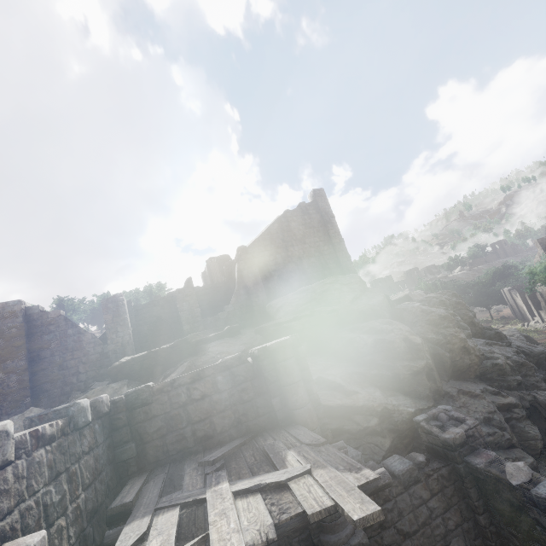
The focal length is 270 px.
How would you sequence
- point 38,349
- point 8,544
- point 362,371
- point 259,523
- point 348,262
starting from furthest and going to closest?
point 348,262
point 38,349
point 362,371
point 259,523
point 8,544

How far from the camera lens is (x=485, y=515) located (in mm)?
7715

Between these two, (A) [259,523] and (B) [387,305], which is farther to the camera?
(B) [387,305]

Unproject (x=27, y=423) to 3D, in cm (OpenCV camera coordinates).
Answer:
(-399, 245, 445)

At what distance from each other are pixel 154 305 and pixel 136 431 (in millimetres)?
18805

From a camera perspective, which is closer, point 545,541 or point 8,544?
point 8,544

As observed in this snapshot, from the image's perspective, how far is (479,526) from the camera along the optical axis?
7824 mm

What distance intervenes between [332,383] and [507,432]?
28.4ft

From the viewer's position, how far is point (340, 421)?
10.9m

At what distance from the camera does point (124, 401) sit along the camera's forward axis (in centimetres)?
650

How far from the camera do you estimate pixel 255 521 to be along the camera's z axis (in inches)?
135

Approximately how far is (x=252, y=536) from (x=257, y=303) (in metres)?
18.3

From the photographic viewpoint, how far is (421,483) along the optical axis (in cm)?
782

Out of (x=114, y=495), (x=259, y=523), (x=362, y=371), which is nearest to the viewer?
(x=259, y=523)

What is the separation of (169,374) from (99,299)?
79737 mm

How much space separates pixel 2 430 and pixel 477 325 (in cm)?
3057

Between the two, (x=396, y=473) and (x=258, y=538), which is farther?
(x=396, y=473)

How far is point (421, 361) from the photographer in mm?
13438

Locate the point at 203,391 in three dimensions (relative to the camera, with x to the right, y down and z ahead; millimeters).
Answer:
(-1815, 3084, 7125)

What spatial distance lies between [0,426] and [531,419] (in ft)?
68.9

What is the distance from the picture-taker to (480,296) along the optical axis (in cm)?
6612

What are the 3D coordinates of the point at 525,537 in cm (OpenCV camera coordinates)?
(637, 669, 689)

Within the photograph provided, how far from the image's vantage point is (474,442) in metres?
8.28
